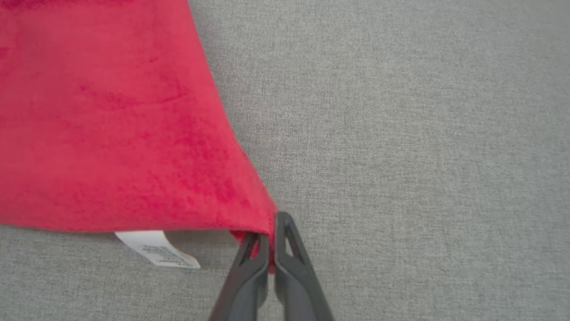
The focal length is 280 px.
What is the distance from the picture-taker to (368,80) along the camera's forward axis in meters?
0.20

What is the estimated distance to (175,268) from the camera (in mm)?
131

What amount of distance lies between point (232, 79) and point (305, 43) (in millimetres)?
63

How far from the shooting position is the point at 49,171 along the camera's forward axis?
0.14 metres

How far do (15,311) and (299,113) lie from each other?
0.613 feet

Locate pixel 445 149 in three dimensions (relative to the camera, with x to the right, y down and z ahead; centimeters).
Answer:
(10.0, -0.7, 18.0)

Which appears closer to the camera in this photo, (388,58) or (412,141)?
(412,141)

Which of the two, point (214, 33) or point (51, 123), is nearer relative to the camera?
point (51, 123)

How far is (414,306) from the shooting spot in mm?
138

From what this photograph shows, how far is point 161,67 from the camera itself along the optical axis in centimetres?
17.7

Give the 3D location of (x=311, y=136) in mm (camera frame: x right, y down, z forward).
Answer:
(16, -14, 176)

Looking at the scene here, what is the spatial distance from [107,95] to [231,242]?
0.12 metres

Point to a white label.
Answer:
[157, 250]

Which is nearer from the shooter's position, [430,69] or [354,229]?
[354,229]

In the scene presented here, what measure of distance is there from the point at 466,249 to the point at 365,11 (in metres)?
0.19

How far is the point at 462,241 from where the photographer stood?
0.15 metres

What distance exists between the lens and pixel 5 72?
17.3cm

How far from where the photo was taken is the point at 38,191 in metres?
0.14
